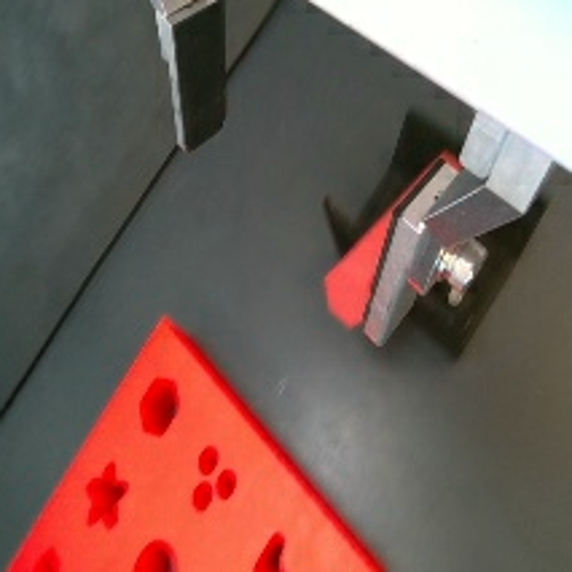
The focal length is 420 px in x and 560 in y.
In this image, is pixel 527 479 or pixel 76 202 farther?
pixel 76 202

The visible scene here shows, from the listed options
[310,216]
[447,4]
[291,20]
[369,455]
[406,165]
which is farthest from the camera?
[291,20]

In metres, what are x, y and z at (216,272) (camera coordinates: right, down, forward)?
(-0.070, -0.010, 0.416)

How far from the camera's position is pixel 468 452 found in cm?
31.8

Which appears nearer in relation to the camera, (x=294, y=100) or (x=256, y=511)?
(x=256, y=511)

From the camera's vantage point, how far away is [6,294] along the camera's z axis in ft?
1.395

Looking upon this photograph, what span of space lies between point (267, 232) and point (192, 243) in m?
0.082

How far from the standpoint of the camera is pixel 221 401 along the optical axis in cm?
32.6

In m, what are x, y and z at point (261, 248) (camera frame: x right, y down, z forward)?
(-0.024, -0.027, 0.409)

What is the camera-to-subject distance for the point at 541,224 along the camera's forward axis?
1.136 ft

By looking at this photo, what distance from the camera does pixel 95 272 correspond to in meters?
0.459

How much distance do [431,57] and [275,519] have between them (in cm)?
26.7

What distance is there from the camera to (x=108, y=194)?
44.7cm

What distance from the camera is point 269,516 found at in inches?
11.59

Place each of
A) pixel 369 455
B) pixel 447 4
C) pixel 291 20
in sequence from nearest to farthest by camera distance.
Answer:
1. pixel 447 4
2. pixel 369 455
3. pixel 291 20

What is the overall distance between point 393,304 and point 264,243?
0.299 metres

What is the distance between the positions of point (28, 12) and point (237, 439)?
1.206ft

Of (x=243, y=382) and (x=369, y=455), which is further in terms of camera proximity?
(x=243, y=382)

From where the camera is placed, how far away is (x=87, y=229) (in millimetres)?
444

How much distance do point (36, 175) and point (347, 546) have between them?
39.5 cm

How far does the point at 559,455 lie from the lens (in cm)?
30.3

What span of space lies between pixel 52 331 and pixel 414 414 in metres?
0.380

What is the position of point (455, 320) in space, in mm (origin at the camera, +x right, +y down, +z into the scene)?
(109, 17, 280)
